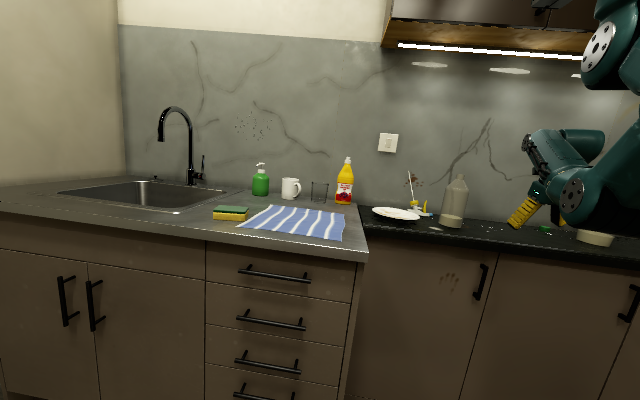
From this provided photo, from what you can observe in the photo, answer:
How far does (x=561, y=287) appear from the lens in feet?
2.854

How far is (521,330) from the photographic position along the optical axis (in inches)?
36.10

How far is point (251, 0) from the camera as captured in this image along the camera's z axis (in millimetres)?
1072

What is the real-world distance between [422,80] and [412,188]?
494 mm

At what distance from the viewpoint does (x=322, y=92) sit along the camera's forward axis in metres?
1.110

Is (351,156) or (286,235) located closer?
(286,235)

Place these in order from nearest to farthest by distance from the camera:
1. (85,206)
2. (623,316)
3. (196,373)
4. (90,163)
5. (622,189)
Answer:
(622,189) → (85,206) → (196,373) → (623,316) → (90,163)

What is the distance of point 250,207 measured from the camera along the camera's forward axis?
0.887 meters

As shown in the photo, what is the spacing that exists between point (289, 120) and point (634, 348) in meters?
1.670

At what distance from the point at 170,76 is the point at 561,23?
1.598 meters

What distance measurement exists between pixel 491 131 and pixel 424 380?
1.142 m

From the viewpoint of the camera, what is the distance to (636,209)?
0.938 feet

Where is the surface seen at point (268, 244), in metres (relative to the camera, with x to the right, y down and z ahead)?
(-0.134, 0.116, 0.609)

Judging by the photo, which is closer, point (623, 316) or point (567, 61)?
point (623, 316)

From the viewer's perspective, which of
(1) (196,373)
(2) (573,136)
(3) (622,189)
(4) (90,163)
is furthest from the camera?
(4) (90,163)

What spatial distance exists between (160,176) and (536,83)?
1.870 meters

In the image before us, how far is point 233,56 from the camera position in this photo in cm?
111.9

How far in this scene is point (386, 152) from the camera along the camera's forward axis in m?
1.133

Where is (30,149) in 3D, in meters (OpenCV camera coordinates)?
(-1.097, -0.191, 0.884)

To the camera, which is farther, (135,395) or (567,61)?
(567,61)

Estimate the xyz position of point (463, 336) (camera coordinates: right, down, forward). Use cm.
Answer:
(58.2, 55.3, 94.6)

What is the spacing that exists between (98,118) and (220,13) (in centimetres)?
76.4

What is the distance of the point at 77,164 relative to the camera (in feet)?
3.436
